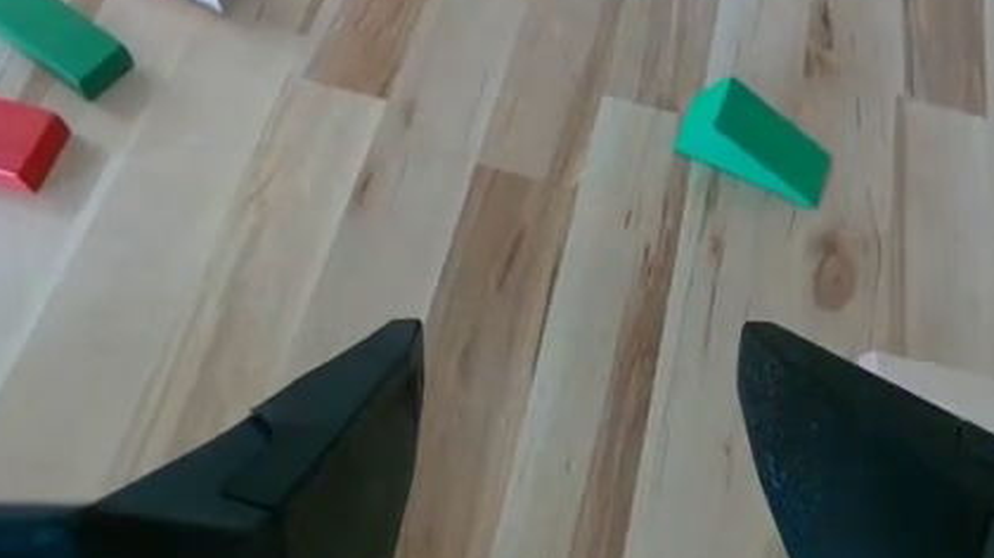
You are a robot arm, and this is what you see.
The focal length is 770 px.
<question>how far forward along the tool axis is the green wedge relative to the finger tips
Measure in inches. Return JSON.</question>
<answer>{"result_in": 8.4}</answer>
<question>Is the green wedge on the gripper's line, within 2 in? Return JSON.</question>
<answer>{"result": false}</answer>
